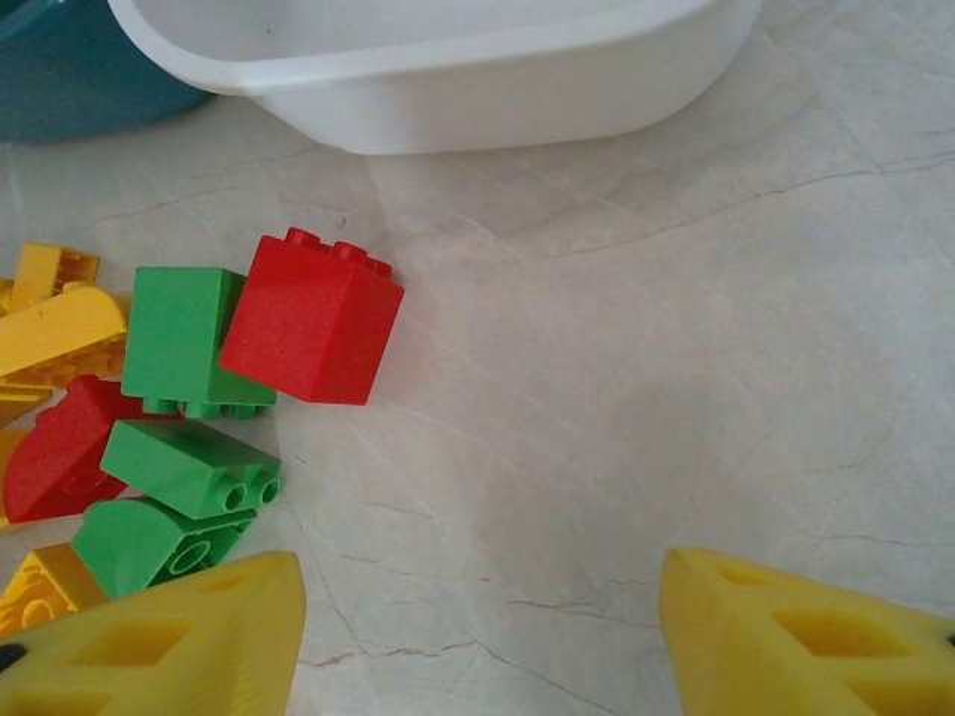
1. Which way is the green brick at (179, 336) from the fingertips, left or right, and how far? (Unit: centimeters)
left by 8.4 centimeters
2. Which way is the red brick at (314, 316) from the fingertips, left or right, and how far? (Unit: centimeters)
left by 4.2 centimeters
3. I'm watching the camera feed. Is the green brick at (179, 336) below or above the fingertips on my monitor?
above
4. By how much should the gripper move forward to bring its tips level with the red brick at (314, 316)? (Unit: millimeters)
74 millimeters
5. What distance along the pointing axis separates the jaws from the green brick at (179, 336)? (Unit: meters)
0.083 meters
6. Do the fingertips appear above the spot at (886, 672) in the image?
yes
